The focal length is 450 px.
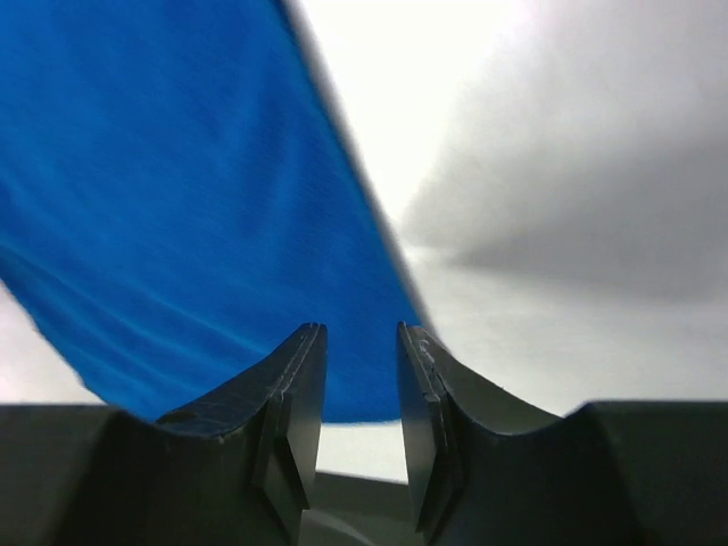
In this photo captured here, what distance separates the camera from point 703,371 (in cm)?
15.0

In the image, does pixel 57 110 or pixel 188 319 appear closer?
pixel 57 110

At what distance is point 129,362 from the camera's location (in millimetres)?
293

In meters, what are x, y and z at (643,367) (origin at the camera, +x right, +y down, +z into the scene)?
(0.100, 0.034, 0.158)

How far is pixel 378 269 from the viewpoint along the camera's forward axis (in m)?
0.178

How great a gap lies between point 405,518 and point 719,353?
7.54 inches

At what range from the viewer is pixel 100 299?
0.269m

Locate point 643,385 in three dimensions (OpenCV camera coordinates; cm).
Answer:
(10.2, 4.1, 16.1)

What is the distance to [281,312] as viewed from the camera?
8.30 inches

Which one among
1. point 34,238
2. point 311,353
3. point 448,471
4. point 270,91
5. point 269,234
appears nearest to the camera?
point 448,471

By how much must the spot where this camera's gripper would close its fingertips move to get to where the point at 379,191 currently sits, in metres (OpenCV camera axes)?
(0.009, -0.048, 0.017)

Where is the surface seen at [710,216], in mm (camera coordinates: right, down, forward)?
(100, -16, 127)

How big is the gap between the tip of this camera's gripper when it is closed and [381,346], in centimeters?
5.1

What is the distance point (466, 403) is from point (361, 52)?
0.116 meters

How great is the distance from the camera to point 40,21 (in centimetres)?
18.2

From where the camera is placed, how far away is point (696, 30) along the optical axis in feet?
0.359

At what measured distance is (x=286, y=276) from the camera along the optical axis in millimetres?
199

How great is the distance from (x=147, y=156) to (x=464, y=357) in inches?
6.42

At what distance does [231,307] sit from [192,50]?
116mm

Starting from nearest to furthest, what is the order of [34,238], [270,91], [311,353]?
[311,353] < [270,91] < [34,238]

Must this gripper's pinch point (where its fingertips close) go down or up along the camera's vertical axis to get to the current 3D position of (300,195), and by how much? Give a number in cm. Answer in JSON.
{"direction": "up", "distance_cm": 4.9}

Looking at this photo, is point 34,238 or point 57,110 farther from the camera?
point 34,238

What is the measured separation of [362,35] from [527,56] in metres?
0.051

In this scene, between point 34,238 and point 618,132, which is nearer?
point 618,132

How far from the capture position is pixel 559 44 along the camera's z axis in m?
0.122

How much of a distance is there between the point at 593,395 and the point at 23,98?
28.3 centimetres

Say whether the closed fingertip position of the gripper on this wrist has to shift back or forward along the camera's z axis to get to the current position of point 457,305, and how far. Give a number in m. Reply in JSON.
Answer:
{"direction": "forward", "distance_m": 0.027}
